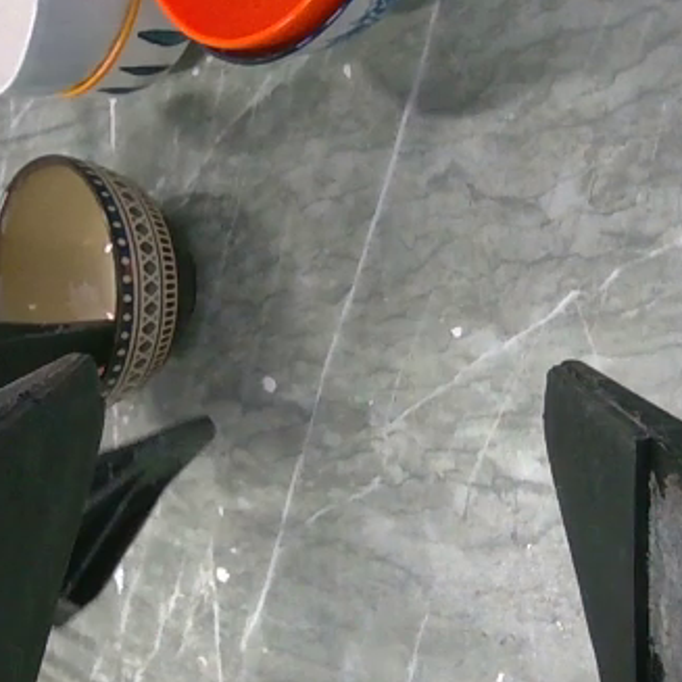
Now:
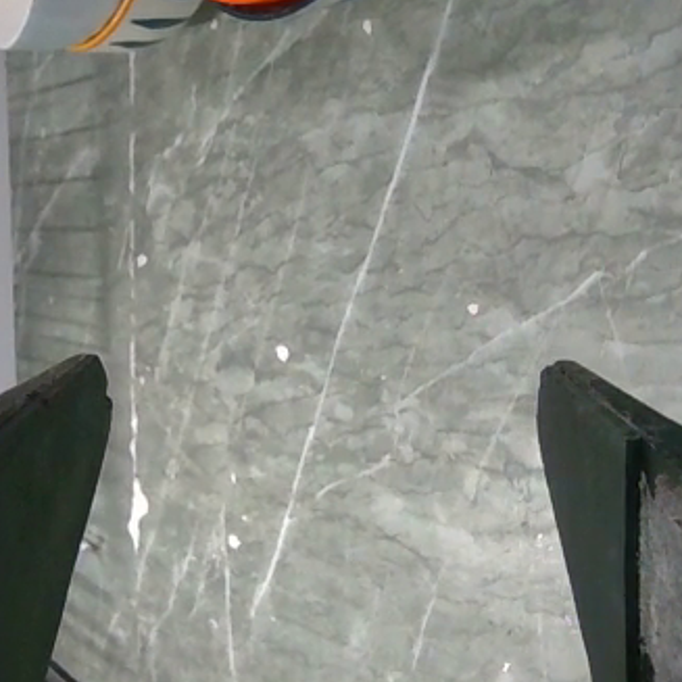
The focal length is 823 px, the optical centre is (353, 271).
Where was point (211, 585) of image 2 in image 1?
[200, 621]
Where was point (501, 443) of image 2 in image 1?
[488, 458]
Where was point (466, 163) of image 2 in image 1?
[446, 195]
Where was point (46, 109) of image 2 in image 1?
[24, 156]
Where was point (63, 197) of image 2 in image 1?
hidden
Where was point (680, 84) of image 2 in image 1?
[643, 116]
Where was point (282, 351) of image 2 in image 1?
[269, 382]
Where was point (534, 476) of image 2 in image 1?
[522, 488]
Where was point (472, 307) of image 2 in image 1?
[456, 330]
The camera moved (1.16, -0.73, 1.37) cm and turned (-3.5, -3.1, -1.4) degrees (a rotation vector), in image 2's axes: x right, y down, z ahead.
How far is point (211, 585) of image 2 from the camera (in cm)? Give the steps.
Same point in image 1: (200, 621)
Lens distortion: small
With the camera's turn undone = (200, 621) rotated by (3.5, 3.1, 1.4) degrees = (241, 557)
Parallax in x = 241 - 211 = 30 px
Pixels from centre = 241 - 353 = -112 px
Depth = (focal length · move right - pixels from centre · move ahead) / parallax = (823 · 1.16 - (-112) · 1.37) / 30 = (954.68 - (-153.44)) / 30 = 1108.12 / 30 = 36.9 cm
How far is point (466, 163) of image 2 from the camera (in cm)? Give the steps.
Same point in image 1: (446, 195)
Lens distortion: small
With the camera's turn undone = (446, 195) rotated by (3.5, 3.1, 1.4) degrees = (495, 146)
Parallax in x = 495 - 466 = 29 px
Pixels from centre = 495 - 353 = 142 px
Depth = (focal length · move right - pixels from centre · move ahead) / parallax = (823 · 1.16 - 142 · 1.37) / 29 = (954.68 - 194.54) / 29 = 760.14 / 29 = 26.2 cm
